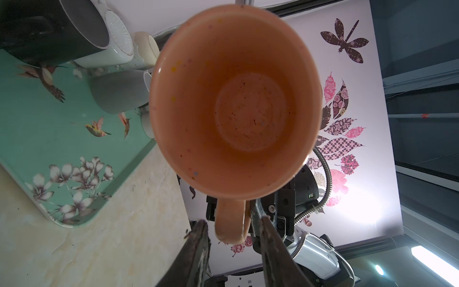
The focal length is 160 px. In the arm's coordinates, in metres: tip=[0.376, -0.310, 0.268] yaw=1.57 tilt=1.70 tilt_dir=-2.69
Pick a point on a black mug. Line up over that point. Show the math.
Black mug: at (51, 32)
Going straight down, the gripper lands at: (207, 236)
Gap right in the image ≈ -0.224 m
Gap up in the image ≈ 0.104 m
Image right, in the arm's axes = (cos(yaw), sin(yaw)) = (cos(1.57), sin(1.57)) = (0.001, 1.000)
Image up, in the arm's axes = (-sin(yaw), cos(yaw)) = (-1.000, 0.001)
Move = gap right × image right + gap up × image up = -0.224 × (0.001, 1.000) + 0.104 × (-1.000, 0.001) = (-0.104, -0.224) m
Goal = tip + move = (0.376, -0.310) + (-0.104, -0.224) = (0.272, -0.534) m
Distance to move = √((-0.104)² + (-0.224)²) = 0.247 m
Lined up already (within 0.02 m)? 0.247 ≥ 0.02, so no
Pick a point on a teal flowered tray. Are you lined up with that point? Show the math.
Teal flowered tray: at (69, 168)
Going straight down, the gripper lands at: (207, 236)
Gap right in the image ≈ -0.075 m
Gap up in the image ≈ 0.158 m
Image right, in the arm's axes = (cos(yaw), sin(yaw)) = (cos(1.57), sin(1.57)) = (0.001, 1.000)
Image up, in the arm's axes = (-sin(yaw), cos(yaw)) = (-1.000, 0.001)
Move = gap right × image right + gap up × image up = -0.075 × (0.001, 1.000) + 0.158 × (-1.000, 0.001) = (-0.158, -0.075) m
Goal = tip + move = (0.376, -0.310) + (-0.158, -0.075) = (0.218, -0.385) m
Distance to move = √((-0.158)² + (-0.075)²) = 0.175 m
Lined up (within 0.02 m)? 0.175 ≥ 0.02, so no
